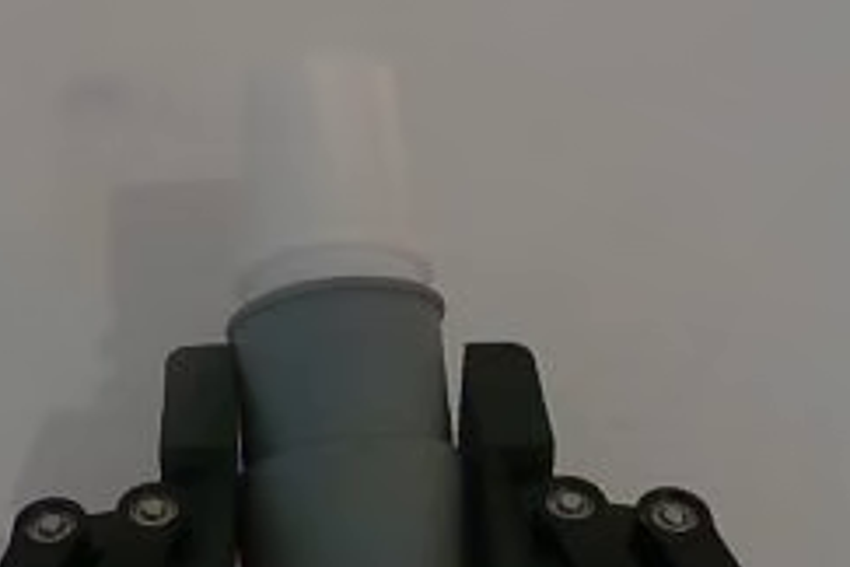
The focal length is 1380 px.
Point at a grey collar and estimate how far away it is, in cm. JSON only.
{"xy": [337, 348], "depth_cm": 16.7}
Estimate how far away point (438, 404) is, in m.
0.17
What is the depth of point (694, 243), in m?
0.20
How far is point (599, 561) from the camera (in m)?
0.14
